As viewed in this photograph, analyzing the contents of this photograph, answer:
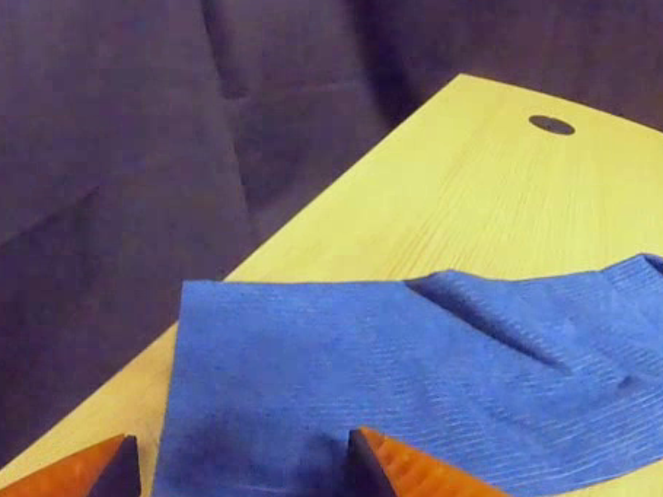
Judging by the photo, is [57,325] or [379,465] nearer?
[379,465]

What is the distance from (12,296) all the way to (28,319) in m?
0.050

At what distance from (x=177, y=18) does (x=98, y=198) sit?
0.317 metres

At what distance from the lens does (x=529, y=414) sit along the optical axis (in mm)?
182

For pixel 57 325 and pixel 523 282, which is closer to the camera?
pixel 523 282

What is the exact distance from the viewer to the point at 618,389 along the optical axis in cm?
19.0

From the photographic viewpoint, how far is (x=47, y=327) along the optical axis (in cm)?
55.4

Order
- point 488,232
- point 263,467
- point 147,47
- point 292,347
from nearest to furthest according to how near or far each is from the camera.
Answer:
point 263,467
point 292,347
point 488,232
point 147,47

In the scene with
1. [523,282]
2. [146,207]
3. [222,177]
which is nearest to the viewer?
[523,282]

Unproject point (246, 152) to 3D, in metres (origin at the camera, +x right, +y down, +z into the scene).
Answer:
(-0.144, -0.194, 0.796)

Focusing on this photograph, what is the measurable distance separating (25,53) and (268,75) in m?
0.395

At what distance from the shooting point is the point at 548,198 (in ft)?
1.155

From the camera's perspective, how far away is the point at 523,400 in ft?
0.621

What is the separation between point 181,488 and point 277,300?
11.7 centimetres

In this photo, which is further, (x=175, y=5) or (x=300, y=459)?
(x=175, y=5)

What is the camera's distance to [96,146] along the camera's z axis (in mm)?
541

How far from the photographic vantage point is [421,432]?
0.571 ft

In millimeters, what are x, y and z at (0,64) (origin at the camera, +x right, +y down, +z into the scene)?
(-352, -245, 386)

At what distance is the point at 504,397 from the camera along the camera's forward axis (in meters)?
0.191

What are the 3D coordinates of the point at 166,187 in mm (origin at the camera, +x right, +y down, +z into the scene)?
(-244, -108, 665)

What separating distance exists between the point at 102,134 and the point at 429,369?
534 millimetres

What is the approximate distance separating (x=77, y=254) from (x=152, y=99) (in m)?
0.268

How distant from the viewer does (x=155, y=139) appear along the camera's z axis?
61.7cm
